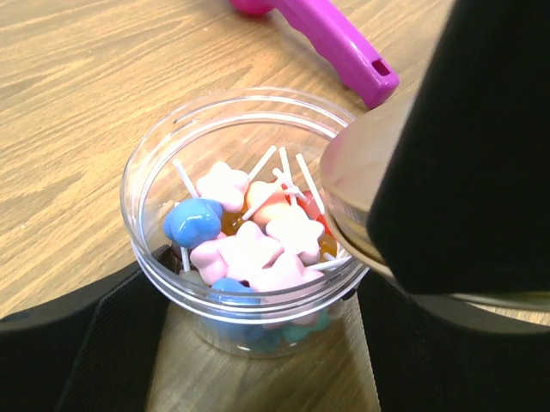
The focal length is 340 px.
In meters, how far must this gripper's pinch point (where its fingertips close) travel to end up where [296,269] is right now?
0.035

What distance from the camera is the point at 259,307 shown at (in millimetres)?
102

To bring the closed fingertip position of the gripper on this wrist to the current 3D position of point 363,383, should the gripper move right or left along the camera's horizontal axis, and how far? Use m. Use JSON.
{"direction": "right", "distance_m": 0.042}

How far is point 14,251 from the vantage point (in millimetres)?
147

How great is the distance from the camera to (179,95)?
21.2 centimetres

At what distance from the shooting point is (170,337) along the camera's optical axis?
13.7 centimetres

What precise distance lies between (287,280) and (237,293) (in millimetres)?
20

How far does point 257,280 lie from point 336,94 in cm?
16.5

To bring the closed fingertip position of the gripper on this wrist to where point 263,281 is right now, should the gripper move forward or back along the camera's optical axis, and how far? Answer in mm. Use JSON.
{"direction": "back", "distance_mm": 35}

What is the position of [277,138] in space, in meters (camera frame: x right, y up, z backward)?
(0.000, 0.041, -0.195)

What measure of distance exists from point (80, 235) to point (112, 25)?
0.172m

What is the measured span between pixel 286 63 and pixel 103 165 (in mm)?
146

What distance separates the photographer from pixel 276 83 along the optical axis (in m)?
0.231

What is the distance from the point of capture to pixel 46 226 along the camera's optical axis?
0.509ft

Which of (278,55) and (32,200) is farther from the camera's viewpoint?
(278,55)

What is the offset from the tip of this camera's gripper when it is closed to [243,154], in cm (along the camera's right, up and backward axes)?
(-1.2, 5.0, -3.7)

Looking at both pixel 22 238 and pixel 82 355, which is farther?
pixel 22 238

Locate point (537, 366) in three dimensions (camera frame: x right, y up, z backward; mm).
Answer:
(38, -23, -48)

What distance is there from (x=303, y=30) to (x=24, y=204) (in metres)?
0.202

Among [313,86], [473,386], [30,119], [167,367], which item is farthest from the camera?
[313,86]

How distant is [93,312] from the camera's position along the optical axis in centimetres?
8.2

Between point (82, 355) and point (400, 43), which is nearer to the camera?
point (82, 355)

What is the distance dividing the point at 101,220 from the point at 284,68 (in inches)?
6.35

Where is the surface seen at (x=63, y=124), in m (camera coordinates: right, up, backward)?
(-0.121, 0.049, -0.188)

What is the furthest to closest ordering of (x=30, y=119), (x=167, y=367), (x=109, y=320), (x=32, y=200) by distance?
(x=30, y=119), (x=32, y=200), (x=167, y=367), (x=109, y=320)

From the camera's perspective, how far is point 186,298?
0.104 m

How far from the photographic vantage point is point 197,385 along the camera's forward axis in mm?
129
